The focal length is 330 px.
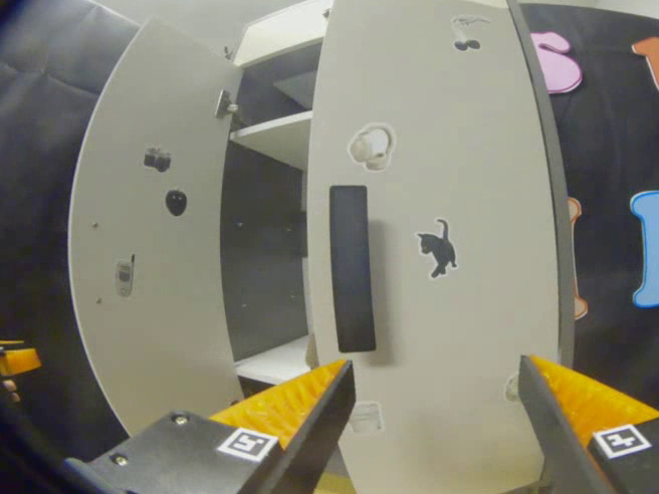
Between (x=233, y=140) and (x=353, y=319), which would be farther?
(x=233, y=140)

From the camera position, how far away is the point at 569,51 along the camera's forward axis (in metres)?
0.51

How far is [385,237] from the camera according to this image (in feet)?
0.98

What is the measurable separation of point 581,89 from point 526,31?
1.328ft

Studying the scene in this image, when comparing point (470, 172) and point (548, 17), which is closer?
point (470, 172)

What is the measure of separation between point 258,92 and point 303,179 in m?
0.27

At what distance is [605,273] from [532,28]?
0.78 meters

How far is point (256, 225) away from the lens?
62.4cm

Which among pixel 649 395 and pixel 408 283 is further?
pixel 649 395

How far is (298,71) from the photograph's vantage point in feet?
1.92

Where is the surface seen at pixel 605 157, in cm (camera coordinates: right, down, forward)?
(61.0, -23.7, 50.4)

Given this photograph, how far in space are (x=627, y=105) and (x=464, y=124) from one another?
0.63 m

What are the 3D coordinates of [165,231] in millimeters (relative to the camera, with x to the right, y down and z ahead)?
(-242, -20, 421)

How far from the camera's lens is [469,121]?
0.29 m

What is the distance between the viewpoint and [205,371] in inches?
17.79

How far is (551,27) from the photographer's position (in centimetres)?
52.5

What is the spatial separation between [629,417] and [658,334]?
0.81 m

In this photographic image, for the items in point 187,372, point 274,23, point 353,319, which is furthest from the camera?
point 274,23

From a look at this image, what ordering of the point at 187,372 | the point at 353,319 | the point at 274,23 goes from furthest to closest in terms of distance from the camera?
the point at 274,23 > the point at 187,372 > the point at 353,319

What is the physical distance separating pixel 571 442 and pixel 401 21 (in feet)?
1.48

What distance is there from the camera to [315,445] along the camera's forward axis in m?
0.09

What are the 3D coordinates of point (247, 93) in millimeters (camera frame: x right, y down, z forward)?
(-189, -333, 568)

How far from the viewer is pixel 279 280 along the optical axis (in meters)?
0.68
